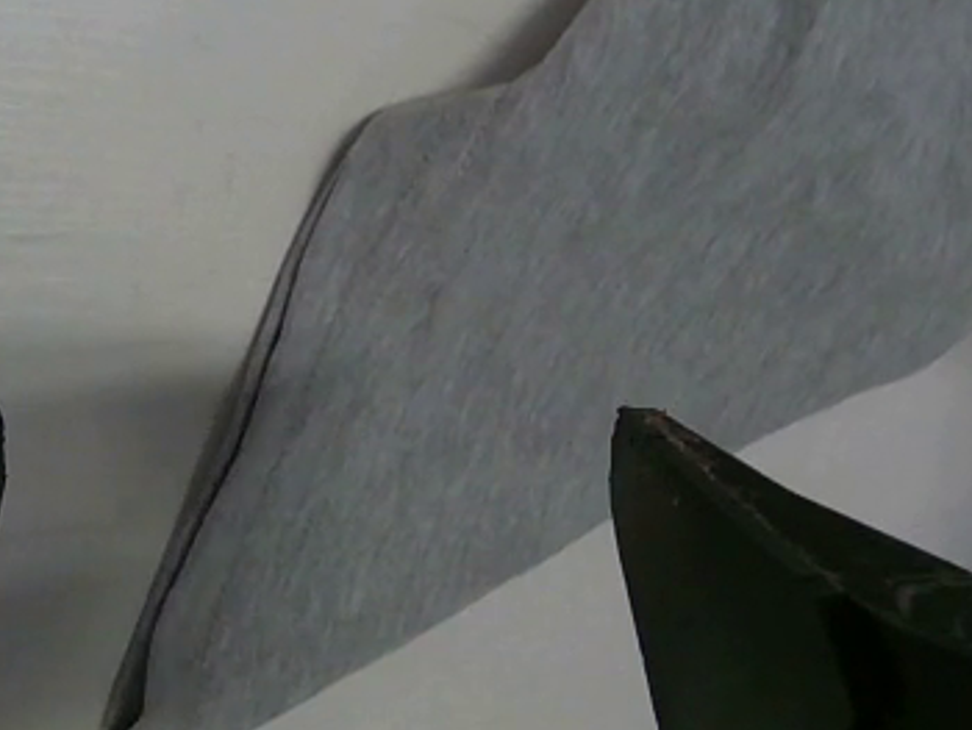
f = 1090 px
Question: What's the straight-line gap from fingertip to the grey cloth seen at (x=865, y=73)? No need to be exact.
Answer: about 19 cm

